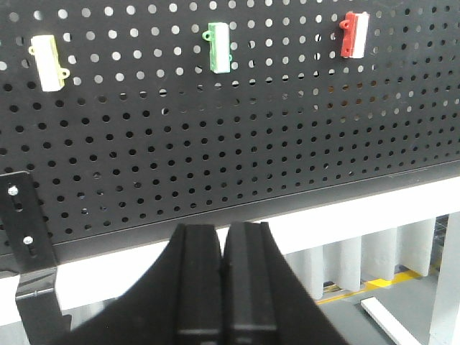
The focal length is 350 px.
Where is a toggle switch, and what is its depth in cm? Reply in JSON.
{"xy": [356, 34], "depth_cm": 31.0}
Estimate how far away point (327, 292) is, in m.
1.406
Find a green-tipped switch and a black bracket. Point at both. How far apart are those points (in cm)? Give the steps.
Green-tipped switch: at (219, 47), depth ≈ 27.8 cm
Black bracket: at (25, 238), depth ≈ 30.1 cm
Difference across the image ≈ 22.5 cm
Depth difference = 30.1 − 27.8 = 2.3 cm
Total distance = √(difference across the image² + depth difference²) = √(22.5² + 2.3²) = 22.6 cm
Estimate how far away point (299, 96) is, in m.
0.331
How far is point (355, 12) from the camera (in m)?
0.320
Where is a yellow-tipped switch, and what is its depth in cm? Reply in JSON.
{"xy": [49, 62], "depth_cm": 25.4}
